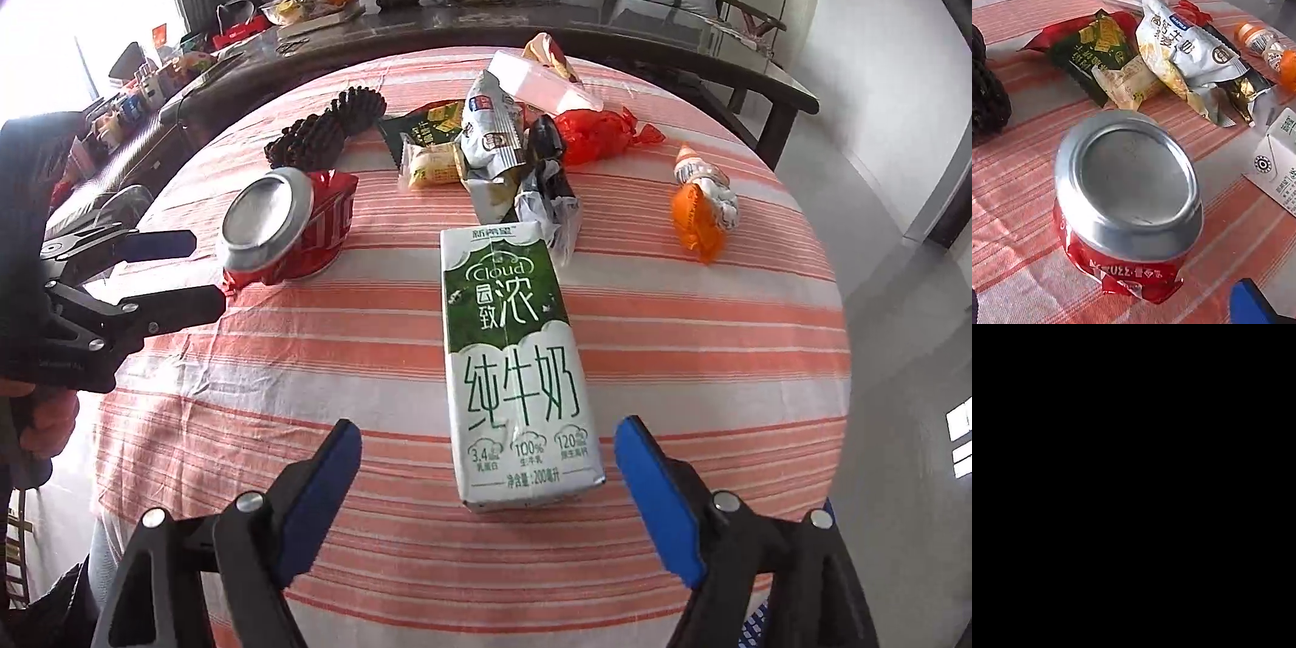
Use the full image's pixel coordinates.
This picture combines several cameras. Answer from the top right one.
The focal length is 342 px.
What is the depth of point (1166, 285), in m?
0.13
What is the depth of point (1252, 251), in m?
0.18
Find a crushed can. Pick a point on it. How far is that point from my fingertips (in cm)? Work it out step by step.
Where the fingertips would meet: pixel (1103, 285), depth ≈ 13.1 cm
Crushed can: pixel (1127, 208), depth ≈ 12.0 cm
Ahead = object depth − fingertip depth = 12.0 − 13.1 = -1.1 cm
Right of the fingertips ≈ 0.9 cm
Down from the fingertips ≈ -3.1 cm
Distance = √(ahead² + right² + down²) = √((-1.1)² + 0.9² + (-3.1)²) = 3.4 cm
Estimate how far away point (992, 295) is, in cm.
14.3
